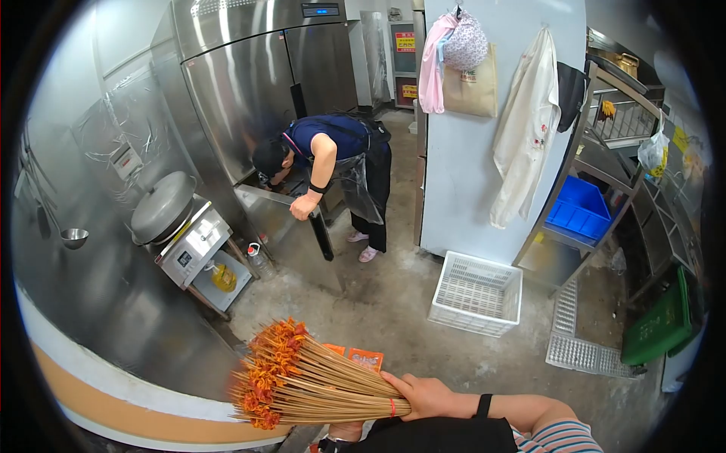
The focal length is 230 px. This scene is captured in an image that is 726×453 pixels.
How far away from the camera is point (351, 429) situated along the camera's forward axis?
31.4 cm

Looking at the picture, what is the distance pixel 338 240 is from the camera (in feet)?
5.746

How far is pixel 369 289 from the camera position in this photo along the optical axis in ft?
5.358

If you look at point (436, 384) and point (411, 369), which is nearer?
point (436, 384)

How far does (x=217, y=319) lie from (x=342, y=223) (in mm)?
1233

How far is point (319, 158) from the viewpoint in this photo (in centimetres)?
79.8

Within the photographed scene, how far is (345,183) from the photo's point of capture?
1563mm

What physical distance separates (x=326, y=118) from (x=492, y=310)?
5.063 ft

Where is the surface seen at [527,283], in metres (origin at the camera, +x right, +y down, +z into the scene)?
(1.126, 0.412, 1.296)

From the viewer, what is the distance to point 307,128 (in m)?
0.958

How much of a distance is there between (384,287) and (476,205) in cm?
86.8

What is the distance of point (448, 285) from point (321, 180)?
115.2cm

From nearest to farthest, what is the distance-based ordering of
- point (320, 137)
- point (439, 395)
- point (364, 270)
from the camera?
point (439, 395)
point (320, 137)
point (364, 270)

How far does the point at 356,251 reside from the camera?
1.788 metres

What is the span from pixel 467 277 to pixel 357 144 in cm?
111.3

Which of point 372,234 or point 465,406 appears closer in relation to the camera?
point 465,406

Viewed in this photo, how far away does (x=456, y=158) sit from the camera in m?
1.004

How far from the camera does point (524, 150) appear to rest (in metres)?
0.640

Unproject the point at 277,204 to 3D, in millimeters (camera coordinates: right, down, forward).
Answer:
(-644, -146, 1611)

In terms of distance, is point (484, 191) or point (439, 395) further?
point (484, 191)

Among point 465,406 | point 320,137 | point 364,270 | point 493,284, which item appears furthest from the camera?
point 364,270

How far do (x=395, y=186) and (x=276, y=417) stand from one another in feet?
18.687

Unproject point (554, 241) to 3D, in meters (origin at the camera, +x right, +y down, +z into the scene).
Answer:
(1.278, 0.114, 1.183)
